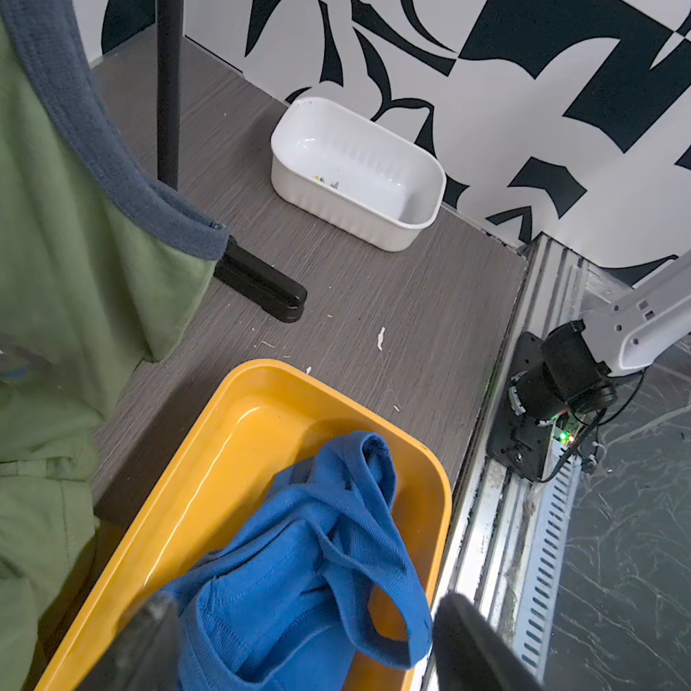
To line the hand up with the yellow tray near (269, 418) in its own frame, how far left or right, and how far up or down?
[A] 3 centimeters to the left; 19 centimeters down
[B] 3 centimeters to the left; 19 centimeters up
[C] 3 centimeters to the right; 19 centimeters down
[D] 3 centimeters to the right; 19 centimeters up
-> A
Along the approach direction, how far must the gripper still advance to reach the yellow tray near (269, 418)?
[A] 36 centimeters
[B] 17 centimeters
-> A
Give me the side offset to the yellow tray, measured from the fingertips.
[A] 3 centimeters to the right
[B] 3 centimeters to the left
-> B
